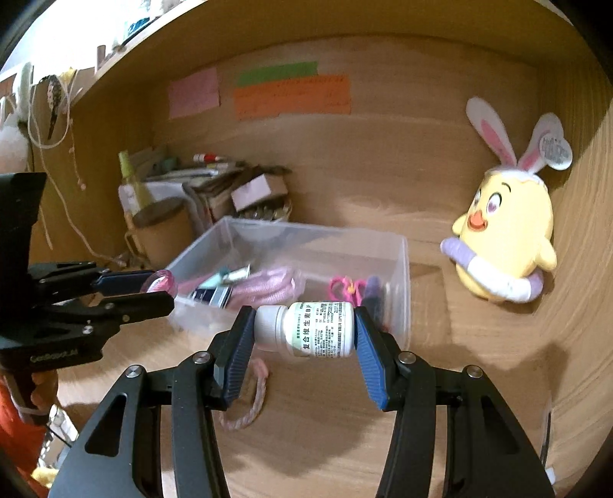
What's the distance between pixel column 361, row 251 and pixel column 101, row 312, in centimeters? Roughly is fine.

Approx. 28 cm

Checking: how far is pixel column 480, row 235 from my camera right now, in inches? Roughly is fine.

Approx. 9 in

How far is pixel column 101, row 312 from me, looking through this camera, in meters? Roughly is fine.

Approx. 0.10 m

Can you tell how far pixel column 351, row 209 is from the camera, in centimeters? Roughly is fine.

Approx. 40 cm

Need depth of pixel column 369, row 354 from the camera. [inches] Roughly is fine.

Approx. 3 in

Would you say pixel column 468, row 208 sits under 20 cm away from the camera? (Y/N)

N

